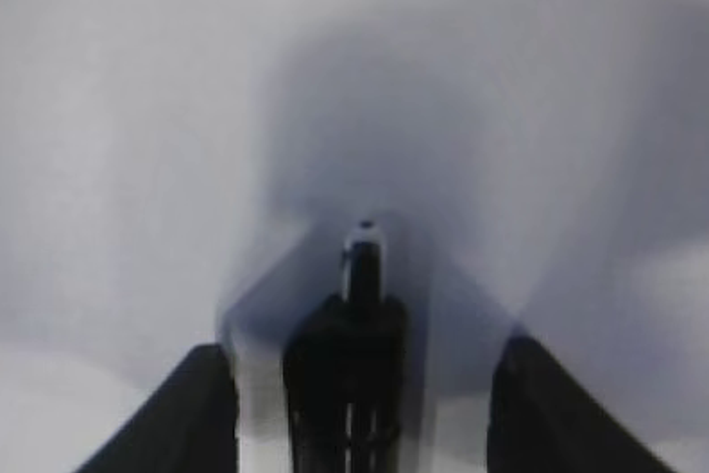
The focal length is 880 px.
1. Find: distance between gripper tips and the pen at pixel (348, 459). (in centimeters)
1.2
